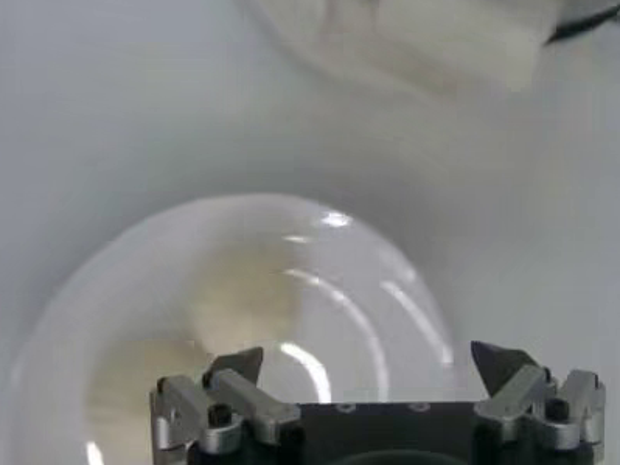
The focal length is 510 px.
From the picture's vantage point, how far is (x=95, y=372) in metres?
0.350

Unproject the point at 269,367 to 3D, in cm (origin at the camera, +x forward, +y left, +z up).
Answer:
(38.4, 2.9, -10.1)

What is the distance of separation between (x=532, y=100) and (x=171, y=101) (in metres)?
0.308

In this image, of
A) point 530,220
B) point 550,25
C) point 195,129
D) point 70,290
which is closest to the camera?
point 550,25

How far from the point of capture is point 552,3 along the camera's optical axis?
0.219 m

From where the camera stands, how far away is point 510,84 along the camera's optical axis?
224mm

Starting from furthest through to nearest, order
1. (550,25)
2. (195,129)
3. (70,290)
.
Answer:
1. (195,129)
2. (70,290)
3. (550,25)

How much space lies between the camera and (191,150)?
1.231 feet

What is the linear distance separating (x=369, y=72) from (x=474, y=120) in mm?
104

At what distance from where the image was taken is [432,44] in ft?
0.698

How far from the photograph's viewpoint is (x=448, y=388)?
15.69 inches

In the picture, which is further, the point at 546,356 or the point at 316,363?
the point at 546,356

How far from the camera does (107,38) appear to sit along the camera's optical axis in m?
0.361

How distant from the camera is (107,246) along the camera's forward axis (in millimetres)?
337

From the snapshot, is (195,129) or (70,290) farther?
(195,129)

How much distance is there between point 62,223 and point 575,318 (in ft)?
1.426

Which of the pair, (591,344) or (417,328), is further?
(591,344)

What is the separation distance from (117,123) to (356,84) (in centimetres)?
18.0

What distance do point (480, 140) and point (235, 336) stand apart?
26.1cm

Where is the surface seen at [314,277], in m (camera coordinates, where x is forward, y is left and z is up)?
(0.388, -0.004, -0.034)

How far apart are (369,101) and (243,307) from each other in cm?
18.8

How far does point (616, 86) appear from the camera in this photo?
0.470m

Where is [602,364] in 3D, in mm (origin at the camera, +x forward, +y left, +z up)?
(466, -279, -126)
